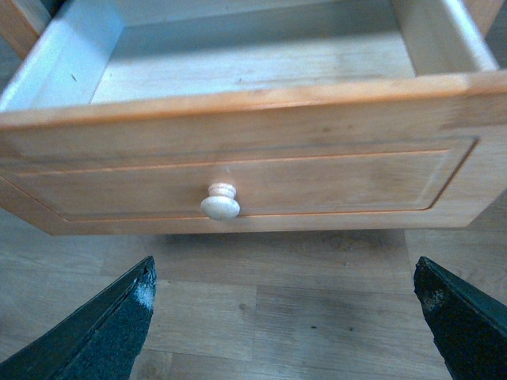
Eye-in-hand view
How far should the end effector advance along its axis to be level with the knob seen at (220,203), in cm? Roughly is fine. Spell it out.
nine centimetres
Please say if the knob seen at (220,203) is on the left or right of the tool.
left
